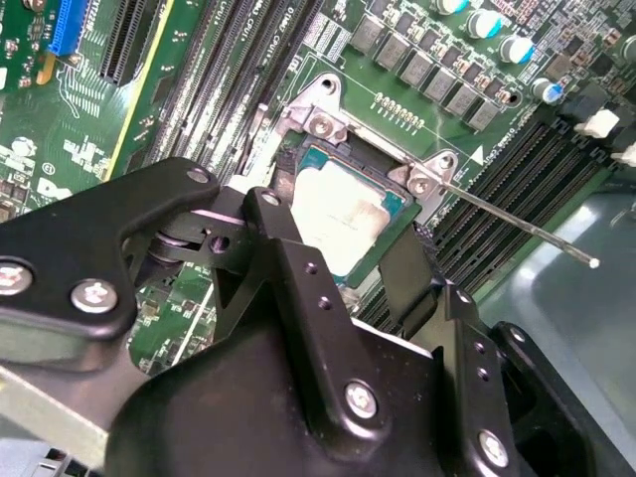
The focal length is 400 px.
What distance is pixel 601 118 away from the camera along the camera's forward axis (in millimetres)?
132

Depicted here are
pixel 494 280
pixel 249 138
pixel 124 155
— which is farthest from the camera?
pixel 494 280

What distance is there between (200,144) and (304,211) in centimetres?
4.9

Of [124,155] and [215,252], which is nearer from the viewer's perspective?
[215,252]

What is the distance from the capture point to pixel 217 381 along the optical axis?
61 mm

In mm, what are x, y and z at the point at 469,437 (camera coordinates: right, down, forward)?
(26, 35, 67)

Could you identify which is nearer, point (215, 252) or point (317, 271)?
point (317, 271)

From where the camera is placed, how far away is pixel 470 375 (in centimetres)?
8.3

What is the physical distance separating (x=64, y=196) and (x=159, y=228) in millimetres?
106

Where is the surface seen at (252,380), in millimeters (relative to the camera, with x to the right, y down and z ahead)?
(-10, 23, 64)

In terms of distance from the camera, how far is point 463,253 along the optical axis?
7.08 inches

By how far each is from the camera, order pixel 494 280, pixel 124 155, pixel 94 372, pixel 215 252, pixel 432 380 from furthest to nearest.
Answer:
pixel 494 280
pixel 124 155
pixel 215 252
pixel 432 380
pixel 94 372

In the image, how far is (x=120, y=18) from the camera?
12.6 cm

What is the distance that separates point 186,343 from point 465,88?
181mm

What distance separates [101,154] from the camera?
159 millimetres

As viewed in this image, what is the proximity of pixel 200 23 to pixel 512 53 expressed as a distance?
0.345 ft

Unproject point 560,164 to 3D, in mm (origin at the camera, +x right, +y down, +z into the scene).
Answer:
(97, -29, 155)

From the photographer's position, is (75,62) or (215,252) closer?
(215,252)

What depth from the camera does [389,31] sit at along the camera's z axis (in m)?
0.133

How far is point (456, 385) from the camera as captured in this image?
0.261 ft

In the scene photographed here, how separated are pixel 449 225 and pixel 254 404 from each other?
13.2 centimetres

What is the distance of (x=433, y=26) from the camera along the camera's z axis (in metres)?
0.134

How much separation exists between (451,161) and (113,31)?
0.130 m
